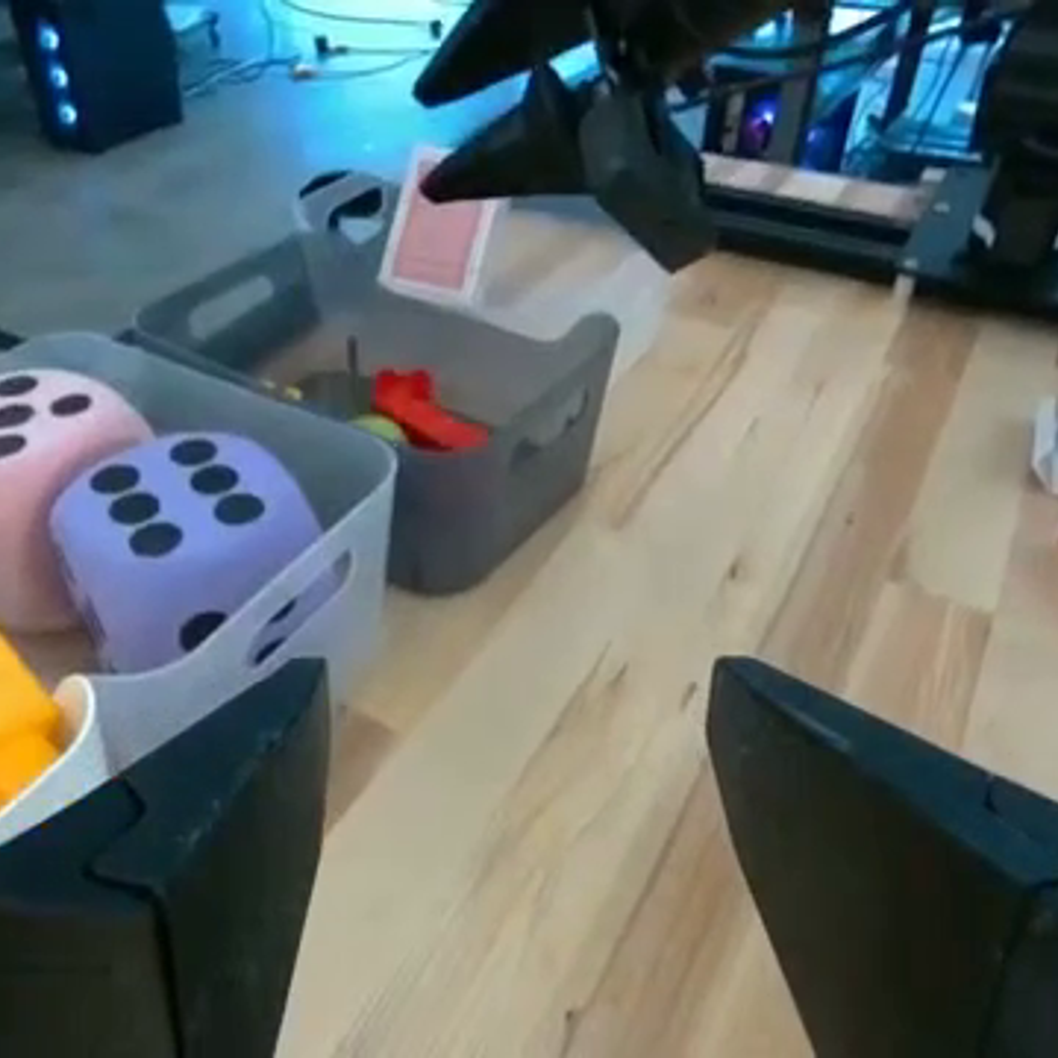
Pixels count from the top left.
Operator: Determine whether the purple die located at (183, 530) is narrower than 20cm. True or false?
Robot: True
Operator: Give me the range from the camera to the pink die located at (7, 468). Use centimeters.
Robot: 33.9cm
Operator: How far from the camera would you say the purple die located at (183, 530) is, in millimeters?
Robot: 307mm
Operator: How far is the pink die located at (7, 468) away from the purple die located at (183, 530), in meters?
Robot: 0.082m
